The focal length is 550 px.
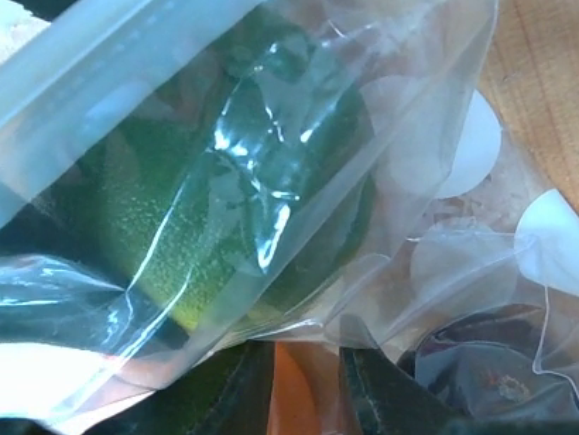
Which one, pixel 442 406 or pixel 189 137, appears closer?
pixel 442 406

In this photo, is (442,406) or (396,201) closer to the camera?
(442,406)

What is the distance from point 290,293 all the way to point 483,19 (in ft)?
0.25

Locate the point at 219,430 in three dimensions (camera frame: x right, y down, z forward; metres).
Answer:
(-0.010, 0.031, 0.079)

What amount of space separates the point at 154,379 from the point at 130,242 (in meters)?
0.03

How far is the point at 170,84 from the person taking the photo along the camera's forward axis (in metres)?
0.10

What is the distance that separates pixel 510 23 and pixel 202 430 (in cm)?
11.1

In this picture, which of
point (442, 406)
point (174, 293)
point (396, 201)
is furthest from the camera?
point (396, 201)

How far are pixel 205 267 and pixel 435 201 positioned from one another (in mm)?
68

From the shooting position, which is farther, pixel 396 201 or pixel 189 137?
pixel 396 201

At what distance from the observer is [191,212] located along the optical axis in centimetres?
10.5

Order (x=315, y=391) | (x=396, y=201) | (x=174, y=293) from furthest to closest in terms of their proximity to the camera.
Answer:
(x=315, y=391) → (x=396, y=201) → (x=174, y=293)

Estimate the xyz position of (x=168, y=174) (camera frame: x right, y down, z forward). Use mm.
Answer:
(-22, -8, 105)

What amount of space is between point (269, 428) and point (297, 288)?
0.180ft

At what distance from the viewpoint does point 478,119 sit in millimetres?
135

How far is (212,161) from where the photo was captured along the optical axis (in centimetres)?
10.7

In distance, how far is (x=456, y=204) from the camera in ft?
0.47

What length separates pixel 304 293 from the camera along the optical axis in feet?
0.41

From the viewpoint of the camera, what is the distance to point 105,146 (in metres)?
0.10

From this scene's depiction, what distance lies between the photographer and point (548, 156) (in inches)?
5.11

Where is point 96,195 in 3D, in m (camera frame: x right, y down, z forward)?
(-0.035, -0.004, 0.102)

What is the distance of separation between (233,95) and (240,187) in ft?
0.06

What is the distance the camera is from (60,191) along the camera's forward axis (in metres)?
0.10
